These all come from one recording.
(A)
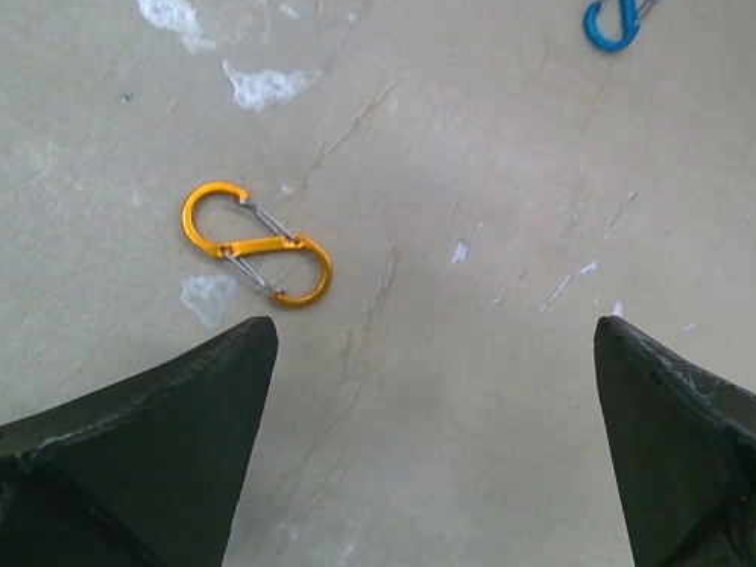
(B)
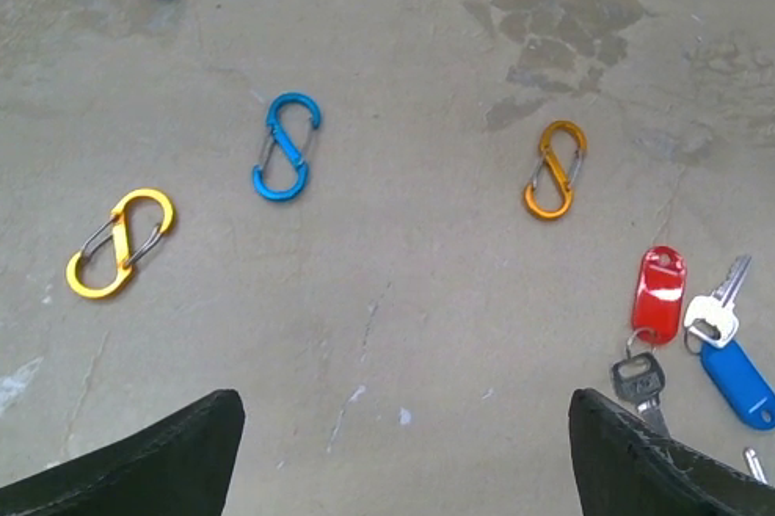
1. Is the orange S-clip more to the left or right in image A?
left
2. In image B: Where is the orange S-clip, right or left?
right
